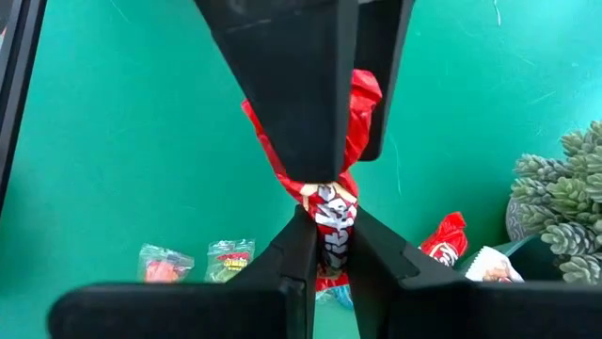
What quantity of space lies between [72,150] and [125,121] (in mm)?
42

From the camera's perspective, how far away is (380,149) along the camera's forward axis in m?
0.099

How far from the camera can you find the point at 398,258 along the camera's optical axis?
0.065m

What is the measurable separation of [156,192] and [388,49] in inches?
7.78

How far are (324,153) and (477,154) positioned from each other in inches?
10.81

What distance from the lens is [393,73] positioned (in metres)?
0.096

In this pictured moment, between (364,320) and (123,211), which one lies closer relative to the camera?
(364,320)

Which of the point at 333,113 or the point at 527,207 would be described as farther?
the point at 527,207

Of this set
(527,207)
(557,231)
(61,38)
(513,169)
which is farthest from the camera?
(513,169)

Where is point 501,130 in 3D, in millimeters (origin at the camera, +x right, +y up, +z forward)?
(200, 38, 298)

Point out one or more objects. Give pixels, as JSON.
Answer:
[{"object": "red wrapped candy", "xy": [350, 122]}]

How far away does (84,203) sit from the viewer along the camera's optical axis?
0.711 ft

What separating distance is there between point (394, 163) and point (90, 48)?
0.276 metres

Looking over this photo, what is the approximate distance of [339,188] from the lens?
0.275ft

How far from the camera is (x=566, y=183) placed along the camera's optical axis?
179 millimetres

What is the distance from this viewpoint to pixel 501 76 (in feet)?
1.047

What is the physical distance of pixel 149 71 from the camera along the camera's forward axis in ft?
0.835

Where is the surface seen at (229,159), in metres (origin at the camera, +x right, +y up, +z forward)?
(-0.056, 0.008, 0.244)
